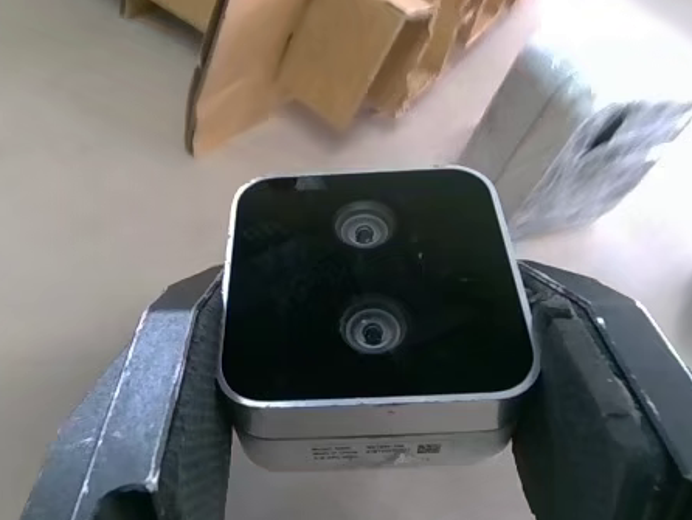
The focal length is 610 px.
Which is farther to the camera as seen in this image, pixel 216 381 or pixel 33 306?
pixel 33 306

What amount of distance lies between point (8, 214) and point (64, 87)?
40 millimetres

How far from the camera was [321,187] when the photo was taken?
95 millimetres

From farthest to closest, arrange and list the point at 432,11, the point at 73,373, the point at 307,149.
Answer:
the point at 307,149 → the point at 432,11 → the point at 73,373

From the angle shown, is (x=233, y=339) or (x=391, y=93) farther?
(x=391, y=93)

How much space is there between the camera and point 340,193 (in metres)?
0.094

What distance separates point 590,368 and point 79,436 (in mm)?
54

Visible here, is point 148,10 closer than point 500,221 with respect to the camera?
No

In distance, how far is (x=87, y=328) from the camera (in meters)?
0.105

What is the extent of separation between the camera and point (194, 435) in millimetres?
66

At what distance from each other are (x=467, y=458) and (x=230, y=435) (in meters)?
0.033

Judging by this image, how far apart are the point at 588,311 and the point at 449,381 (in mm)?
20

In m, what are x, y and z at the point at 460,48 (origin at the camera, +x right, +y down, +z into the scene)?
(0.036, -0.067, 0.192)

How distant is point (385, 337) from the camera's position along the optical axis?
0.080 metres

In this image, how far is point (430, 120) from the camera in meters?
0.170

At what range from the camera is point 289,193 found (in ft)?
0.310

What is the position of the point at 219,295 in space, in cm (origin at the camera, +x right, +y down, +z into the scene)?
(-1.8, 0.5, 8.7)

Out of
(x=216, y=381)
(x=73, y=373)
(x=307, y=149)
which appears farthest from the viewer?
(x=307, y=149)

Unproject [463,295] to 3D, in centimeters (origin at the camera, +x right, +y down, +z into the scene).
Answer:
(1.6, 0.5, 8.3)

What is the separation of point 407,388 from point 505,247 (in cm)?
2.6

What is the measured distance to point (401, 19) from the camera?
119mm

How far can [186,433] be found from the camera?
0.064m
